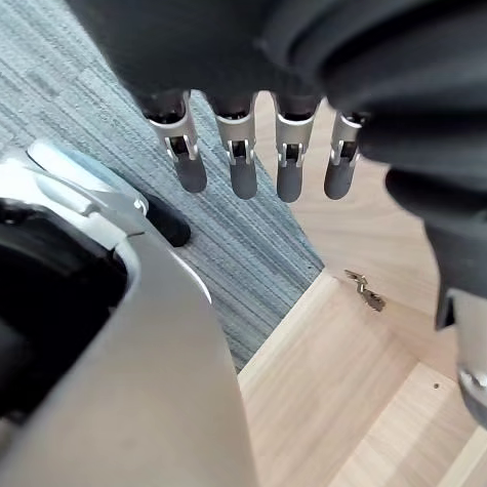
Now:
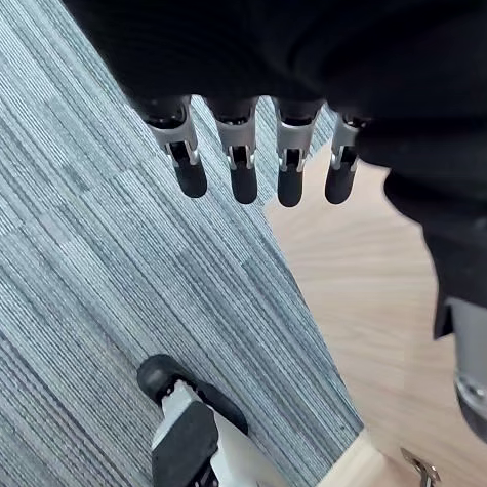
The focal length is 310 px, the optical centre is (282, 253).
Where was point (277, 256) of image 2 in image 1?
hidden
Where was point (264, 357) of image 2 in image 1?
[243, 224]
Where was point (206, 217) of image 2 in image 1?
hidden
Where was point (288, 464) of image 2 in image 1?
[272, 295]
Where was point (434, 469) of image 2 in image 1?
[363, 277]
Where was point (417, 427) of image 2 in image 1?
[350, 251]
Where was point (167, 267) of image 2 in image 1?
[148, 159]
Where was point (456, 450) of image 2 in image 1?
[371, 259]
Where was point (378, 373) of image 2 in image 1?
[324, 221]
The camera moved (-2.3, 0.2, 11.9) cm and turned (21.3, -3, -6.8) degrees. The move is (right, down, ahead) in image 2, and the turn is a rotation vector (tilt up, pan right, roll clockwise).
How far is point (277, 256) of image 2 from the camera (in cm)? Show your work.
Match in image 1: hidden, so can't triangulate
Estimated depth ≈ 54.0 cm
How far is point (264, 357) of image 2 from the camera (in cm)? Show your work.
Match in image 1: (243, 224)
Lens distortion: small
Without the rotation = (243, 224) rotated by (-21.3, 3, 6.8) degrees = (255, 338)
Parallax in y = 338 - 357 = -19 px
Pixels from centre = 338 - 253 = 85 px
Depth = (focal length × move down - pixels from centre × move ahead) / parallax = (310 × 0.2 - 85 × 11.9) / (-19) = (62 - 1011.5) / (-19) = -949.5 / (-19) = 50.0 cm
